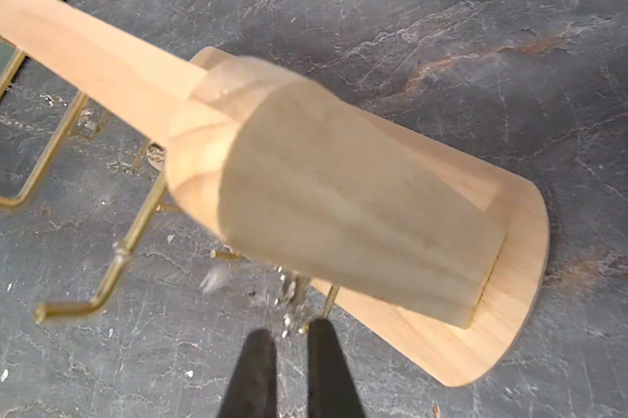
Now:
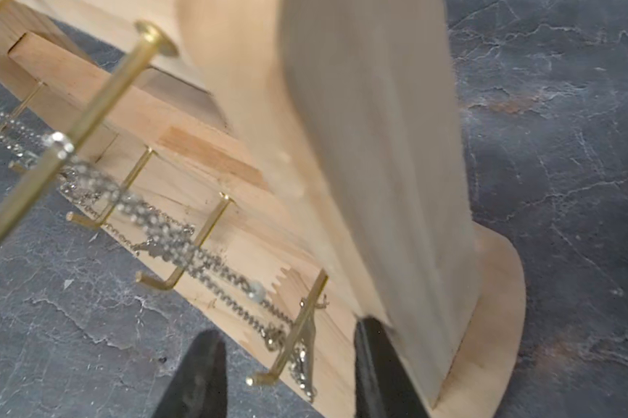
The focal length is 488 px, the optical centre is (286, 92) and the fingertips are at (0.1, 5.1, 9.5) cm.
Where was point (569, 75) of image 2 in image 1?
[596, 7]
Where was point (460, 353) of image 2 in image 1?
[489, 281]
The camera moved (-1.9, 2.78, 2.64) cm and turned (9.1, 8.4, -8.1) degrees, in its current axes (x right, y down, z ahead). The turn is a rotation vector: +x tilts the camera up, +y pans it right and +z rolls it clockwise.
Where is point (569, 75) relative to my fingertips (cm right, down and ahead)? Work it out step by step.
In image 1: (596, 7)
Lens distortion: small
Corrected for the turn = (596, 7) rotated by (-9.1, -8.4, 8.1) degrees = (504, 125)
Disparity in x = 504 - 569 = -65 px
Pixels from centre = 504 - 286 = 218 px
Depth = (focal length * move right - pixels from centre * move ahead) / disparity = (488 * (-1.9) - 218 * 2.64) / (-65) = (-927.2 - 575.52) / (-65) = -1502.72 / (-65) = 23.1 cm
Right of the camera = (x - centre x) * depth / focal length = (569 - 286) * 23.1 / 488 = 13.4 cm
Down from the camera = (y - centre y) * depth / focal length = (75 - 92) * 23.1 / 488 = -0.8 cm
Offset = (right, down, depth) - fingertips = (13.4, -0.8, 23.1) - (0.1, 5.1, 9.5) = (13.3, -5.9, 13.6) cm
Between the fingers? no
